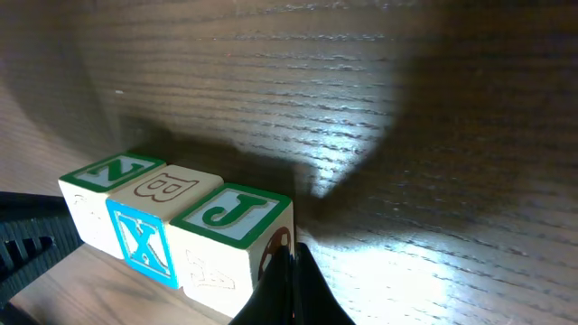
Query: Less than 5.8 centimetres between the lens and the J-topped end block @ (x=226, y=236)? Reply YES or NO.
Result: NO
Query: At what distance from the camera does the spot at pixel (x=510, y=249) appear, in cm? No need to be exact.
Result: 7 centimetres
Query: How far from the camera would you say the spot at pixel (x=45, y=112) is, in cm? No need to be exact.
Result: 16 centimetres
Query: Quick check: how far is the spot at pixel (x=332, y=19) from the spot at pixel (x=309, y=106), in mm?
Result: 24 millimetres
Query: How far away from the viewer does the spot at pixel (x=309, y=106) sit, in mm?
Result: 85 millimetres
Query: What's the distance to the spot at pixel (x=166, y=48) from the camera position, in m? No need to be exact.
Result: 0.10 metres
